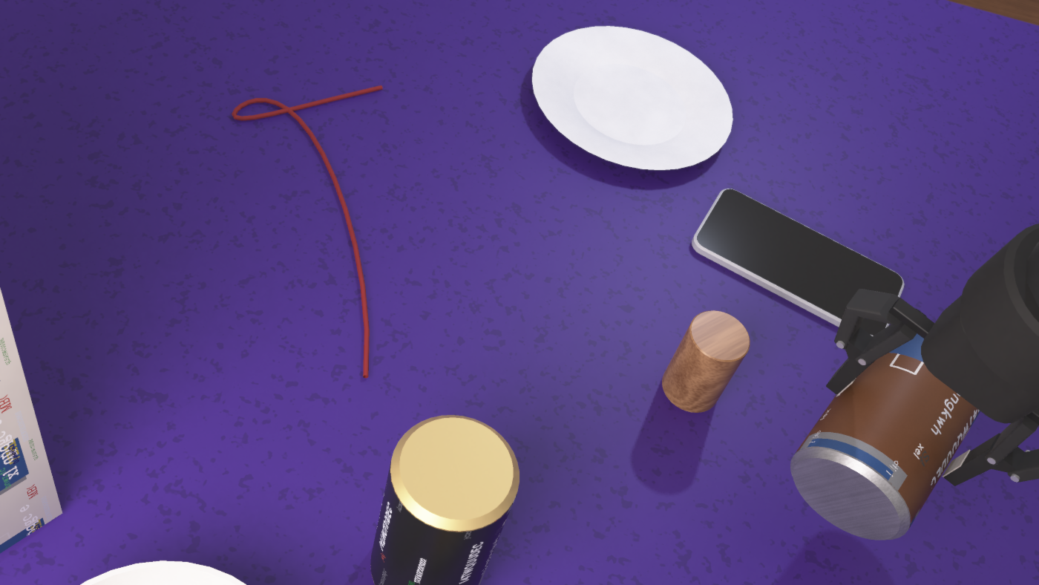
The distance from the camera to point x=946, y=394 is 641 millimeters.
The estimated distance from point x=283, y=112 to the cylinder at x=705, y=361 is 378 millimeters.
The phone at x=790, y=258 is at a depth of 858 millimeters.
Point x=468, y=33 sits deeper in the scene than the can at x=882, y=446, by 344 millimeters.
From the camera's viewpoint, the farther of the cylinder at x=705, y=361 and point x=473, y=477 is the cylinder at x=705, y=361.
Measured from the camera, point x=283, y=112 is 858 millimeters away.
